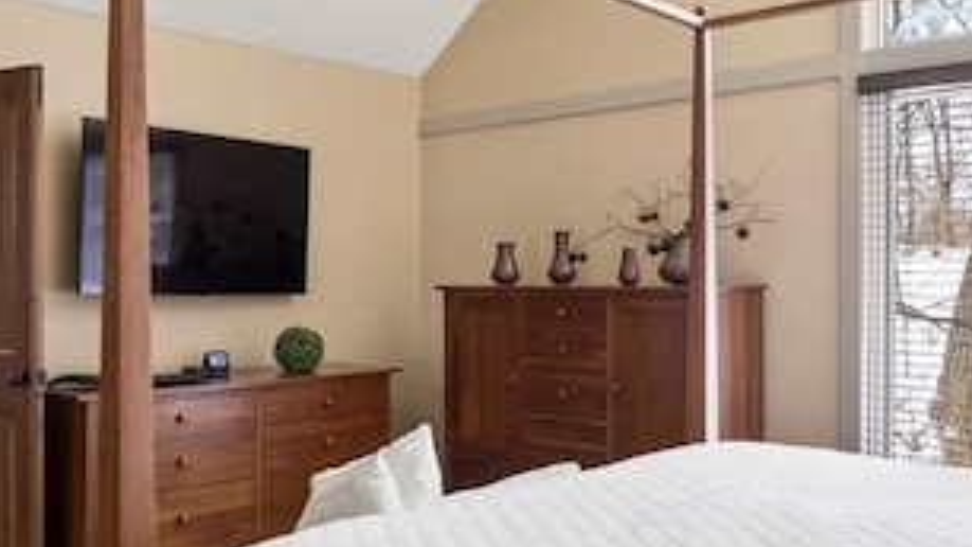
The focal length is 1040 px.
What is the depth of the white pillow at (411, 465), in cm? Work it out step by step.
Endpoints: (403, 433), (432, 502)
Physical span ≈ 17.2 cm
Span in pixels = √((432 − 403)² + (502 − 433)²) = 75 px
Distance = focal length × physical span / span in pixels = 1040 × 17.2 / 75 = 238.5 cm
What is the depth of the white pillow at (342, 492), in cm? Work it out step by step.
Endpoints: (294, 526), (400, 497)
Physical span ≈ 23.2 cm
Span in pixels = √((400 − 294)² + (526 − 497)²) = 110 px
Distance = focal length × physical span / span in pixels = 1040 × 23.2 / 110 = 219.3 cm
